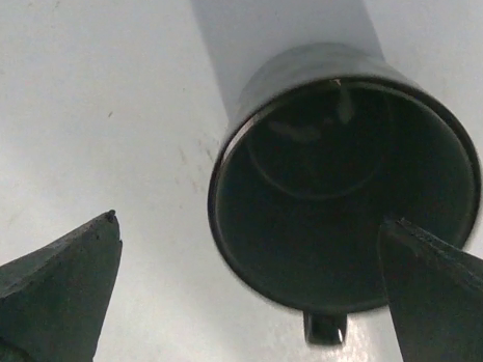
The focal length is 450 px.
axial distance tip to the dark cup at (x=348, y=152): 6.9 cm
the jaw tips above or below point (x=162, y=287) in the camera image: above
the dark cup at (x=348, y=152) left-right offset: right by 5.0 cm
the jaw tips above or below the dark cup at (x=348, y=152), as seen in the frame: below
